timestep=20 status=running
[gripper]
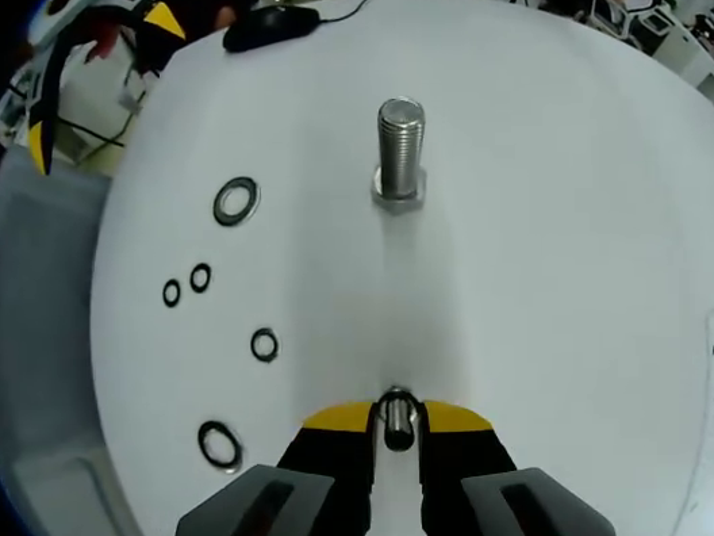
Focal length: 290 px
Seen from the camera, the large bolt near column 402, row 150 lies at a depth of 11.0 cm.
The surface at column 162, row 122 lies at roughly 21.3 cm from the camera.
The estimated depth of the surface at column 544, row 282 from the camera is 13.7 cm.
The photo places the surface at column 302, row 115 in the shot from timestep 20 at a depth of 18.4 cm.
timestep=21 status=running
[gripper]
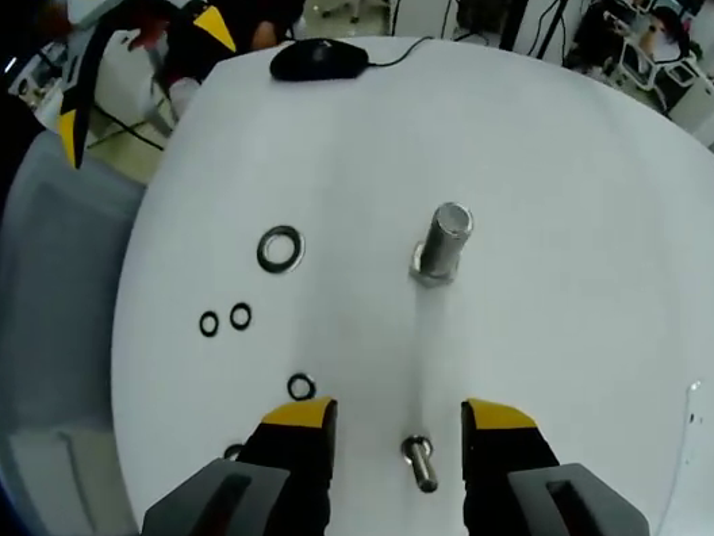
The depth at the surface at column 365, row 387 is 16.1 cm.
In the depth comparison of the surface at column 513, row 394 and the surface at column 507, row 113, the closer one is the surface at column 513, row 394.
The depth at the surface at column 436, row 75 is 24.5 cm.
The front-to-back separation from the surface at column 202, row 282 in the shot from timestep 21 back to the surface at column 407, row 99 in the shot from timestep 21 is 4.0 cm.
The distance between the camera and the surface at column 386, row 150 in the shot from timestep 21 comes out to 21.4 cm.
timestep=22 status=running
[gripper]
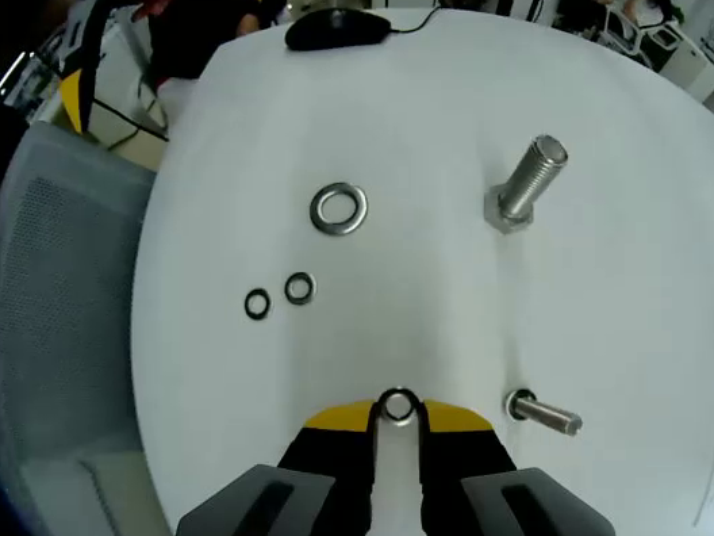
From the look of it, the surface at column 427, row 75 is 20.0 cm from the camera.
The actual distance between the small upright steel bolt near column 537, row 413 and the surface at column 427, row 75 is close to 25.3 cm.
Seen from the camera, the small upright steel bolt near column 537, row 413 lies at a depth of 9.8 cm.
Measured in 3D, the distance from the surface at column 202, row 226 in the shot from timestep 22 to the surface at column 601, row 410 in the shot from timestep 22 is 29.5 cm.
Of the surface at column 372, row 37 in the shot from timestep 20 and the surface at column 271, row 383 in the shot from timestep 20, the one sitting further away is the surface at column 372, row 37 in the shot from timestep 20.
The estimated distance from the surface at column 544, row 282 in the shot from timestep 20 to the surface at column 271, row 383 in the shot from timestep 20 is 16.2 cm.
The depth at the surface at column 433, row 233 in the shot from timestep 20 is 15.2 cm.
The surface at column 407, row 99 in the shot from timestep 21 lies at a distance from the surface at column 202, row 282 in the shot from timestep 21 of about 23.6 cm.
